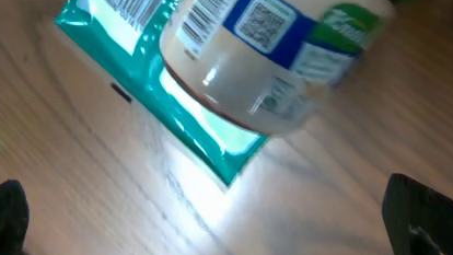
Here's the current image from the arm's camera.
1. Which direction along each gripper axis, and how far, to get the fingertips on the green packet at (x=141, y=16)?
1.2 inches to the left, 0.9 inches up, 4.4 inches forward
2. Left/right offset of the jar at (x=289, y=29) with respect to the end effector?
1.1 inches to the right
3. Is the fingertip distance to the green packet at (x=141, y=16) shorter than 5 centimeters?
no
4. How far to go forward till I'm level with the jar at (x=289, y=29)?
1.2 inches
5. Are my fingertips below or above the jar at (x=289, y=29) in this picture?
below
